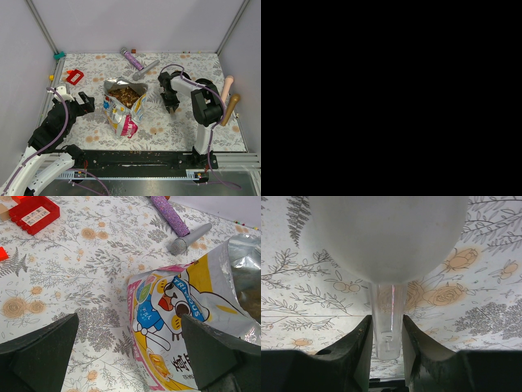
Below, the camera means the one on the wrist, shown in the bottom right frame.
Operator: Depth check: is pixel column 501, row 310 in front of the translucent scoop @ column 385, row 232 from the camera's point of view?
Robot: no
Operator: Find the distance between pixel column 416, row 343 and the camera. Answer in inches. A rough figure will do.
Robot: about 3 inches
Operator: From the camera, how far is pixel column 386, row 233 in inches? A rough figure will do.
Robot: about 3 inches
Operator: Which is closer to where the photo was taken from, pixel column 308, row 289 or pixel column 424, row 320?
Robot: pixel column 308, row 289
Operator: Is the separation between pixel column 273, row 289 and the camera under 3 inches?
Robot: no
